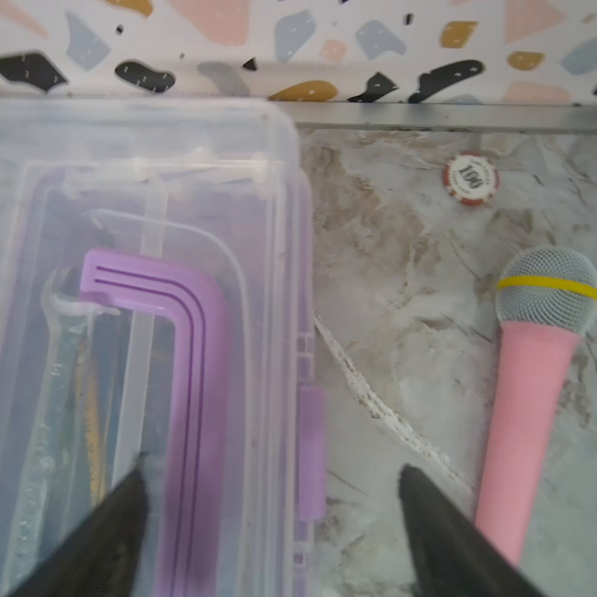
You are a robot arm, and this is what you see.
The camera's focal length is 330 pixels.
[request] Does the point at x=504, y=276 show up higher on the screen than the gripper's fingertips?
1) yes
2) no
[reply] 1
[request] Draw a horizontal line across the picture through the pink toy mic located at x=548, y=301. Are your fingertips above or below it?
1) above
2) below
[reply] 2
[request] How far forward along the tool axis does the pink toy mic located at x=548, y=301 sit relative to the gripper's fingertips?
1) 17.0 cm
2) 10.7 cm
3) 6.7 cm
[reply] 2
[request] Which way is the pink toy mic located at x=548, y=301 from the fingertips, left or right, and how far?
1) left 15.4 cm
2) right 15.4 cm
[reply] 2
